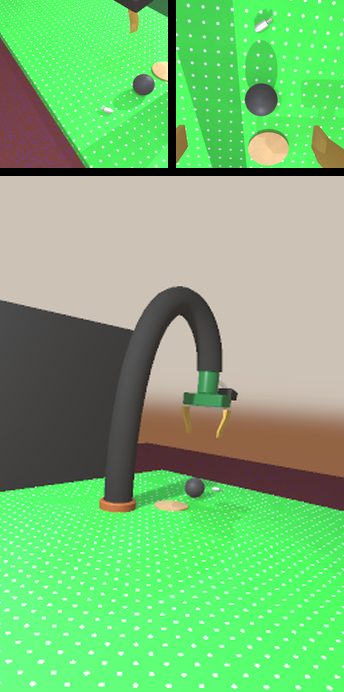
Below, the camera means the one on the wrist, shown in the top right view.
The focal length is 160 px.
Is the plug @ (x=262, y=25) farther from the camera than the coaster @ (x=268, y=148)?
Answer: Nope
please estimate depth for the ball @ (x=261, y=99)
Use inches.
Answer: 9.9 inches
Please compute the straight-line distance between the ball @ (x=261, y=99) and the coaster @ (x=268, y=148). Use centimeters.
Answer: 14.5 centimeters
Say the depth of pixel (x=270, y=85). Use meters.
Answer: 0.300 meters
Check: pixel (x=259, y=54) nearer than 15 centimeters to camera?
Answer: Nope
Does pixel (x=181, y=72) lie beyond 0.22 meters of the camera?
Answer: Yep
